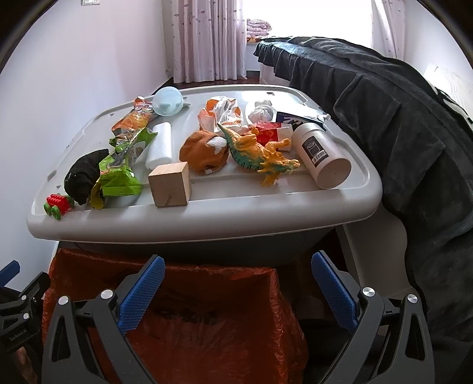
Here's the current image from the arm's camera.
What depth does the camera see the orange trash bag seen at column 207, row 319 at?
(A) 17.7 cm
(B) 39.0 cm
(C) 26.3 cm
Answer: (B) 39.0 cm
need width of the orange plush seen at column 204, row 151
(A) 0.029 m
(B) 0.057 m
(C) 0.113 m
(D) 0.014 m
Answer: (B) 0.057 m
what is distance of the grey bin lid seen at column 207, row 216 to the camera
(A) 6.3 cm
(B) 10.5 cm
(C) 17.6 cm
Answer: (C) 17.6 cm
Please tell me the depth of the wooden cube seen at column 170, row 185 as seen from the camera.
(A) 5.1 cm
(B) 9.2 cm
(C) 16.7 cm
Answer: (C) 16.7 cm
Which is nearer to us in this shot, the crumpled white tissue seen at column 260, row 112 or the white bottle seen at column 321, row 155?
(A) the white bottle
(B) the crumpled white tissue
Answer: (A) the white bottle
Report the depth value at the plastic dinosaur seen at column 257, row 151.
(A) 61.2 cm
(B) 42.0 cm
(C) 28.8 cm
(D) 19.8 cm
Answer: (D) 19.8 cm
